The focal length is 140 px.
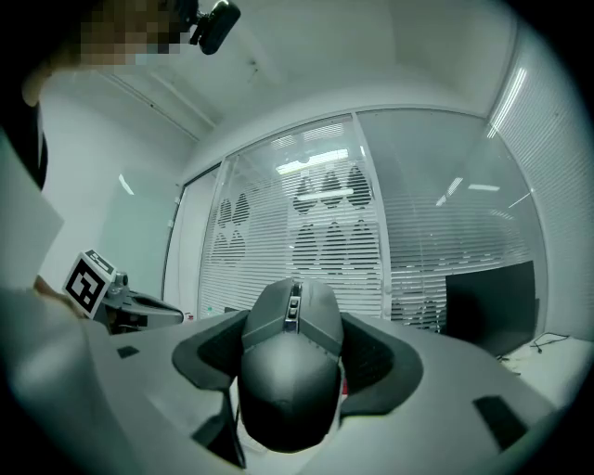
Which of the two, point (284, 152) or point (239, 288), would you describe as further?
point (284, 152)

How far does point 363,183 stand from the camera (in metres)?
0.699

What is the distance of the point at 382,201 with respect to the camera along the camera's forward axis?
1.925 feet

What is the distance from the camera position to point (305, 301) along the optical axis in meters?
0.094

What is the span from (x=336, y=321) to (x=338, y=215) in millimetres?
685

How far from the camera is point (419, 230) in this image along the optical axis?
1.711 ft

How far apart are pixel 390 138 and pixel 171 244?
230.4cm

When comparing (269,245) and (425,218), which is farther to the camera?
(269,245)

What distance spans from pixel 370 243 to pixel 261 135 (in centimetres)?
121.9

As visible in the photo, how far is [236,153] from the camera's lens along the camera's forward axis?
114.7cm

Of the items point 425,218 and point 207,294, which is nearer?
point 425,218

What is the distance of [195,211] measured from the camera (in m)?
1.356

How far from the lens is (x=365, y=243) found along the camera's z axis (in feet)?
2.074

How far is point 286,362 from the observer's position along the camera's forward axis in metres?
0.064

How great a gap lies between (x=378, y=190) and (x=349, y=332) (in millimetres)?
700

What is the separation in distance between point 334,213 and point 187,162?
2.343 meters

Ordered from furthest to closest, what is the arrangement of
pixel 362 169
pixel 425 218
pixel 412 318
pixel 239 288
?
pixel 239 288 → pixel 362 169 → pixel 425 218 → pixel 412 318

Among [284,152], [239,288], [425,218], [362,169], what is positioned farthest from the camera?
[284,152]

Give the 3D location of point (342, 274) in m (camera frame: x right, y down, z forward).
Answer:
(0.209, 0.159, 0.637)

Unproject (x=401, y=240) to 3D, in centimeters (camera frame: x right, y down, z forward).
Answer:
(46.1, 0.1, 54.8)

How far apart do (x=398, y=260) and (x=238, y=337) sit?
66.3 cm

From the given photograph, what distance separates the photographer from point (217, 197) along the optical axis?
3.609ft

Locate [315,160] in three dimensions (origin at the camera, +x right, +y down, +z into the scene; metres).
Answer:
(0.108, -0.526, 0.840)
